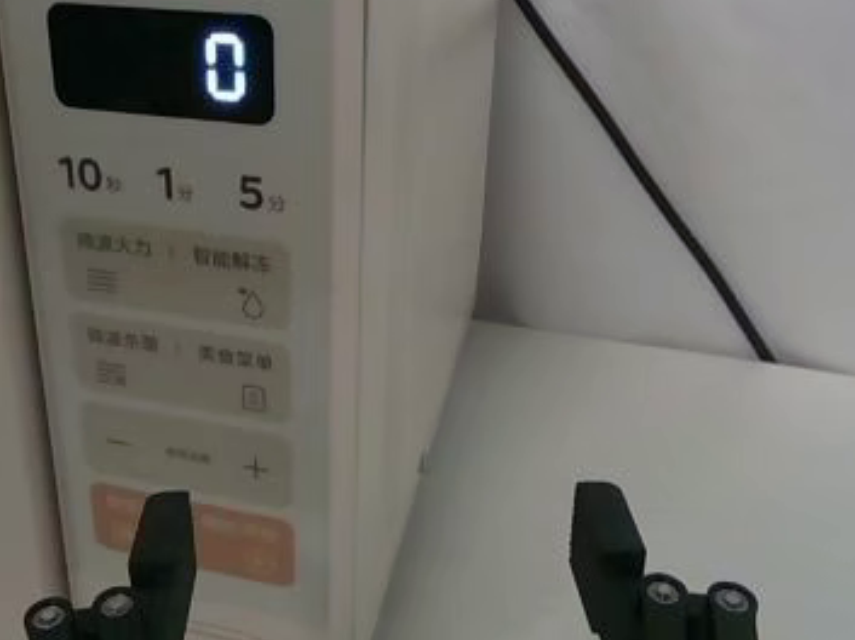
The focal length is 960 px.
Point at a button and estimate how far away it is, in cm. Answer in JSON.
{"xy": [185, 454], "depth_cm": 24.7}
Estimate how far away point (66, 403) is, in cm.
25.2
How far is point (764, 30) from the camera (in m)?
0.441
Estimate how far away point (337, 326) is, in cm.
22.3
